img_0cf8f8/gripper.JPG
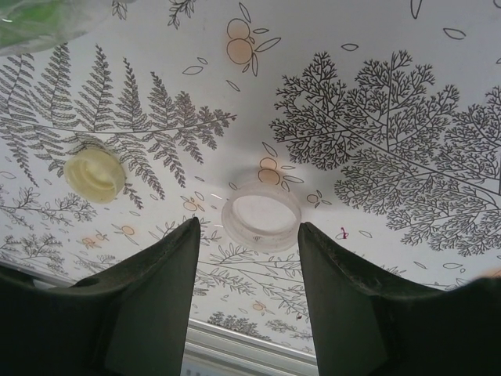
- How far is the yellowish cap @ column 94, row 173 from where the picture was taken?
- About 17.4 centimetres
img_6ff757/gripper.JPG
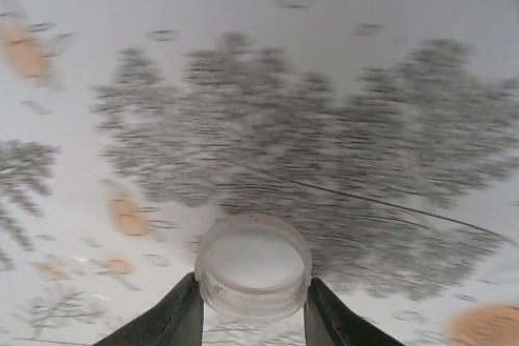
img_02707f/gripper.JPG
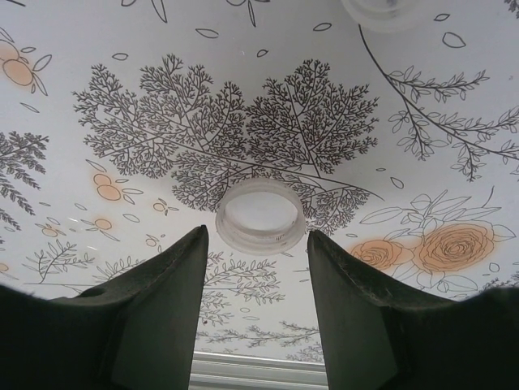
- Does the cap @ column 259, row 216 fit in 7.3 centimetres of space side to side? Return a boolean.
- True
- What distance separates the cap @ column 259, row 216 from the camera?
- About 16.0 centimetres
